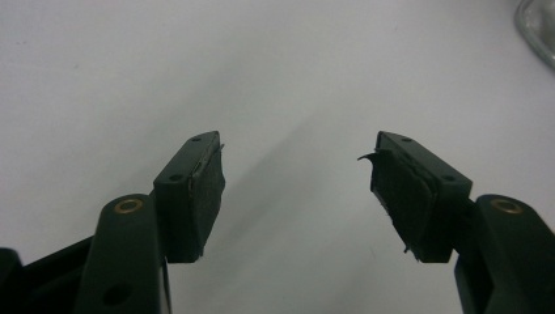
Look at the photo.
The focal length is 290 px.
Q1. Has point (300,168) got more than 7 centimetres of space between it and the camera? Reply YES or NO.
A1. YES.

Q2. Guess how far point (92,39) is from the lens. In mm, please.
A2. 165

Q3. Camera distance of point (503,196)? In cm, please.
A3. 7.2

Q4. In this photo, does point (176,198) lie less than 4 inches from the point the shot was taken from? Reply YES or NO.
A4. YES.

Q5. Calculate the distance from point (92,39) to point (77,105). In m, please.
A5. 0.040

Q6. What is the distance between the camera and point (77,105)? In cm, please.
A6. 15.9

